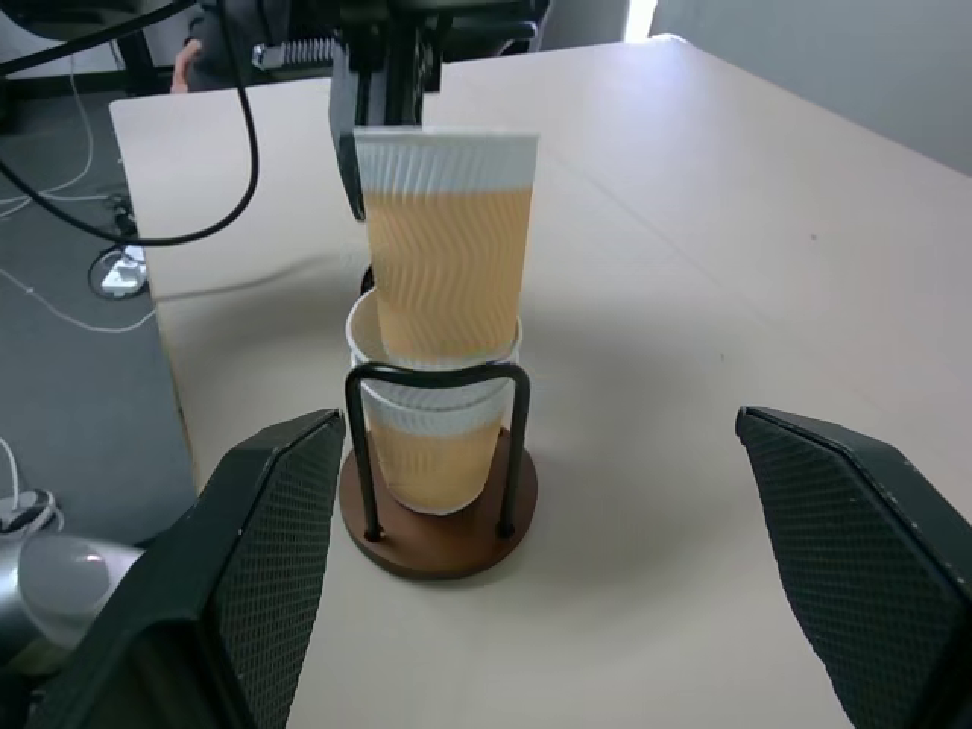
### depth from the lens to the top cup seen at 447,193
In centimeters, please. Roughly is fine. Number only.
18

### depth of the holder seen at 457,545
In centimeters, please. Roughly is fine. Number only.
26

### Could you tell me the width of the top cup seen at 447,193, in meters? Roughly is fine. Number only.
0.05

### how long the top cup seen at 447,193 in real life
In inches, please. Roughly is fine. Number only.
3

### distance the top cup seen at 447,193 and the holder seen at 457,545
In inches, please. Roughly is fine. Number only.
6

